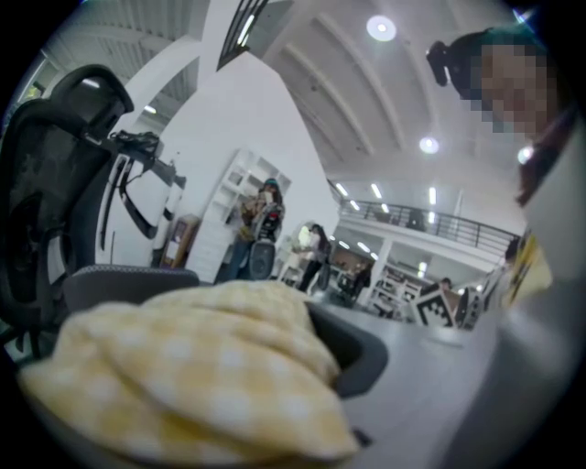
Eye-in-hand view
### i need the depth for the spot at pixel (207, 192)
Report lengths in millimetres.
Around 1691 millimetres.

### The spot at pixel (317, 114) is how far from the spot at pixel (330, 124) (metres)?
Around 0.680 metres.

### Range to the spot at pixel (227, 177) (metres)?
Around 1.676 metres.

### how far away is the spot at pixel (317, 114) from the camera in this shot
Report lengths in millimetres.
Around 4744 millimetres.

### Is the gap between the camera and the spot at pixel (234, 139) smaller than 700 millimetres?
No.

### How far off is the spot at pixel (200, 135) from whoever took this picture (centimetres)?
Around 141.8 centimetres.

